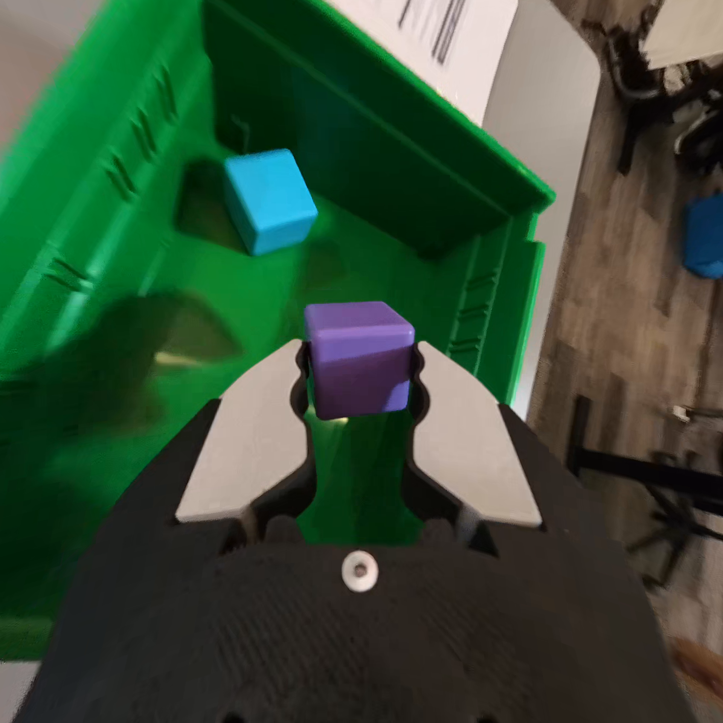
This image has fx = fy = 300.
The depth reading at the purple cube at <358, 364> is 0.120 m.
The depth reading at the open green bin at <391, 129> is 0.170 m.
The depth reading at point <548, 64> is 0.351 m.
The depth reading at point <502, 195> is 0.190 m.
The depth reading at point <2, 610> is 0.120 m.
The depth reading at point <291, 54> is 0.150 m.
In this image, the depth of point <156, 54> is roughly 0.123 m.
